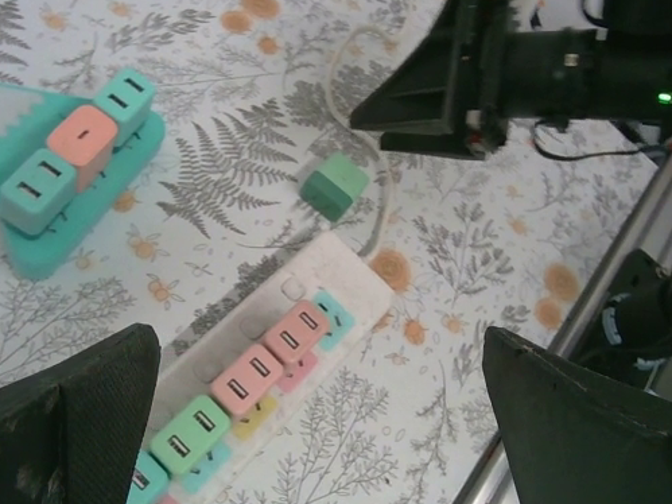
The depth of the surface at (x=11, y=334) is 328 mm.
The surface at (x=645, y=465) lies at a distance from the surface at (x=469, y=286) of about 405 mm.
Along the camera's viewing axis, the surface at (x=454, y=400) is 417 mm out.
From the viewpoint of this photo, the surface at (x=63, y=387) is 94 mm away.
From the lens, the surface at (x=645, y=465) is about 74 mm away.
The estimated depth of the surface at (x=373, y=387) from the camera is 398 mm.
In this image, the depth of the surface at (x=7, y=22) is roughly 427 mm.
